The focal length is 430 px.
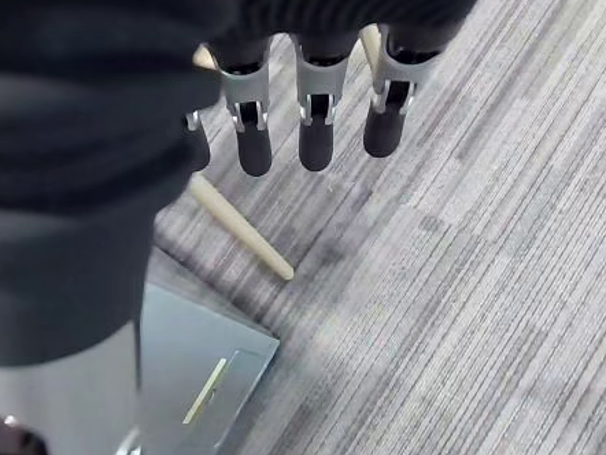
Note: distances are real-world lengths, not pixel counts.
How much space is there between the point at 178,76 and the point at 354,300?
593 mm

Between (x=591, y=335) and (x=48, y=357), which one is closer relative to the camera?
(x=48, y=357)

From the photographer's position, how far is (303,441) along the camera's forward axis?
56.9 centimetres

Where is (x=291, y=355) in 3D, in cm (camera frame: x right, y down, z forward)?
(-1.8, 18.5, 62.2)

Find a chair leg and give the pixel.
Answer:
(239, 230)

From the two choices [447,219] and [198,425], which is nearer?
[198,425]

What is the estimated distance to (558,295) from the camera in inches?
22.41

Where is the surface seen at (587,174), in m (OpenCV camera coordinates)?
(0.376, -0.070, 0.622)

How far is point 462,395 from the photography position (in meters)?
0.55

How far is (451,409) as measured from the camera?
21.45 inches

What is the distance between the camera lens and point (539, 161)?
64.9cm

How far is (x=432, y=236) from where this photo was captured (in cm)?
64.3

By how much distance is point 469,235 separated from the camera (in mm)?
630

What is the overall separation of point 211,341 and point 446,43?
418 mm

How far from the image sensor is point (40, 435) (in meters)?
0.08

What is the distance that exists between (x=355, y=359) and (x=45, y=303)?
571 millimetres

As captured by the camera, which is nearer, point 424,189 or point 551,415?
point 551,415

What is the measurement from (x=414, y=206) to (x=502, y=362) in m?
0.24
